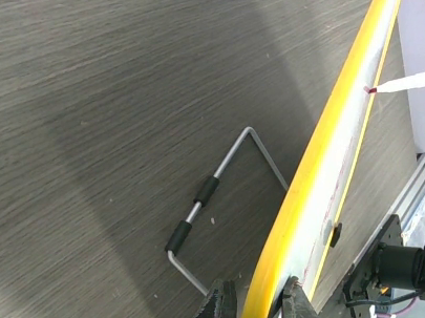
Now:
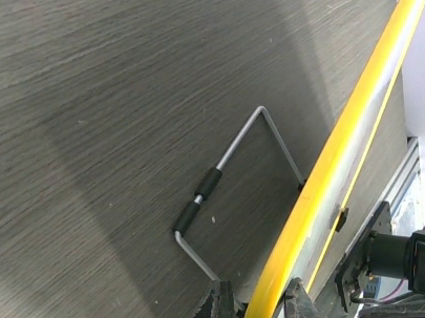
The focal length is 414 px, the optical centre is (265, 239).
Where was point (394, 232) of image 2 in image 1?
[405, 245]
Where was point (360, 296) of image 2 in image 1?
[371, 308]
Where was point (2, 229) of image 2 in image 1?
[8, 216]
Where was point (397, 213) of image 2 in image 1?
[408, 227]
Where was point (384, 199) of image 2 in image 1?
[394, 213]
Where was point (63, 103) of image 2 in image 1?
[67, 106]
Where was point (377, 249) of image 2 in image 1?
[386, 260]
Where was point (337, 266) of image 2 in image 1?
[345, 275]
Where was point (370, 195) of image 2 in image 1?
[379, 208]
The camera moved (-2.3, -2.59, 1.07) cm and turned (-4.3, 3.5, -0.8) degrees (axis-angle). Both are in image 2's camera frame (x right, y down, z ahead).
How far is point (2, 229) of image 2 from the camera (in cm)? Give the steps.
Same point in image 1: (8, 216)
Lens distortion: small
With the camera's turn undone = (8, 216) rotated by (4.3, -3.5, 0.8) degrees = (-30, 179)
Parallax in y = 179 - 229 = -50 px
Pixels from centre = 179 - 239 = -60 px
Depth = (focal length * move down - pixels from centre * move ahead) / parallax = (414 * (-2.59) - (-60) * 1.07) / (-50) = (-1072.26 - (-64.2)) / (-50) = -1008.06 / (-50) = 20.2 cm
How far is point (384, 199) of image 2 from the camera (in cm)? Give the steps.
Same point in image 1: (394, 213)
Lens distortion: small
With the camera's turn undone = (394, 213) rotated by (4.3, -3.5, 0.8) degrees = (368, 184)
Parallax in x = 368 - 384 = -16 px
Pixels from centre = 368 - 265 = 103 px
Depth = (focal length * move right - pixels from centre * move ahead) / parallax = (414 * (-2.3) - 103 * 1.07) / (-16) = (-952.2 - 110.21) / (-16) = -1062.41 / (-16) = 66.4 cm
